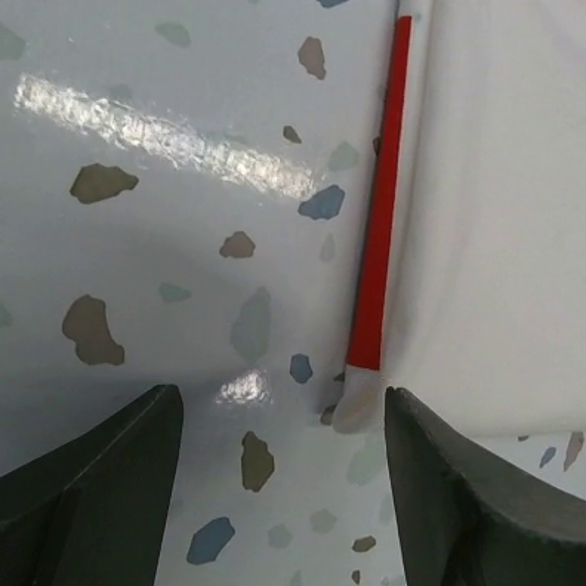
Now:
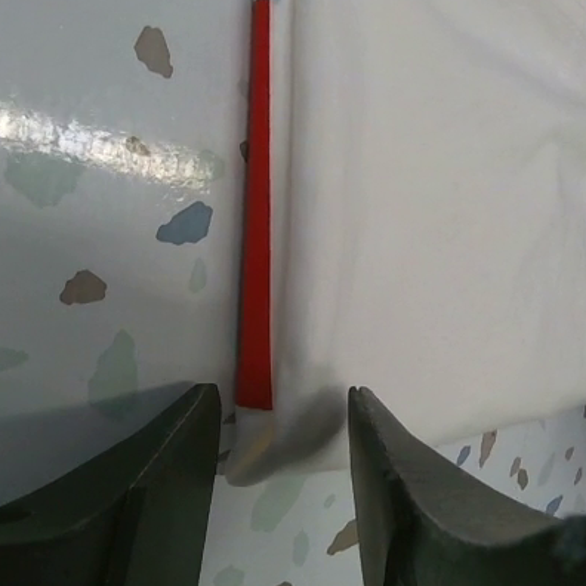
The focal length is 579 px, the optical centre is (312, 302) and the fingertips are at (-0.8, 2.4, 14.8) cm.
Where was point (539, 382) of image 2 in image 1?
out of view
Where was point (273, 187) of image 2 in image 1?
[398, 178]
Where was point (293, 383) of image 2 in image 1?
[401, 348]
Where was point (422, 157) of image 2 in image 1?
[532, 163]
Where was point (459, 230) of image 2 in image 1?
[561, 233]
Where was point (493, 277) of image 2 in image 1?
out of view
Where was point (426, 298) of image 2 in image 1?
[525, 292]
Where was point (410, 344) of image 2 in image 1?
[506, 332]
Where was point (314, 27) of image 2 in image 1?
[447, 42]
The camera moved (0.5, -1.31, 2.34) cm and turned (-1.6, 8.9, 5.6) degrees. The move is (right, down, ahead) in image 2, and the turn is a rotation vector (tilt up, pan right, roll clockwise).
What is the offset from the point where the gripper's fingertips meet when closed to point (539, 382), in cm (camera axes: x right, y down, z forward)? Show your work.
Match in image 1: out of view, so can't triangulate
Depth ~ 24.2 cm
Right of the camera = (x - centre x) * depth / focal length = (539 - 312) * 24.2 / 579 = 9.5 cm
Down from the camera = (y - centre y) * depth / focal length = (382 - 302) * 24.2 / 579 = 3.3 cm
Offset = (right, down, depth) - fingertips = (9.5, 3.3, 24.2) - (-0.8, 2.4, 14.8) = (10.3, 0.9, 9.4) cm
Between the fingers? no
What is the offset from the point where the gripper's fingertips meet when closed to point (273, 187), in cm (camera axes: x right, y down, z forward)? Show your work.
Match in image 1: (398, 178)
Lens distortion: small
With the camera's turn undone = (398, 178) rotated by (1.6, -8.9, -5.6) degrees = (295, 159)
Shift in y = 159 - 187 = -28 px
Pixels from centre = 159 - 302 = -143 px
Depth = (focal length * move down - pixels from centre * move ahead) / shift = (579 * (-1.31) - (-143) * 2.34) / (-28) = (-758.49 - (-334.62)) / (-28) = -423.87 / (-28) = 15.1 cm
Right of the camera = (x - centre x) * depth / focal length = (273 - 312) * 15.1 / 579 = -1.0 cm
Down from the camera = (y - centre y) * depth / focal length = (187 - 302) * 15.1 / 579 = -3.0 cm
Offset = (right, down, depth) - fingertips = (-1.0, -3.0, 15.1) - (-0.8, 2.4, 14.8) = (-0.2, -5.4, 0.3) cm
Between the fingers? no
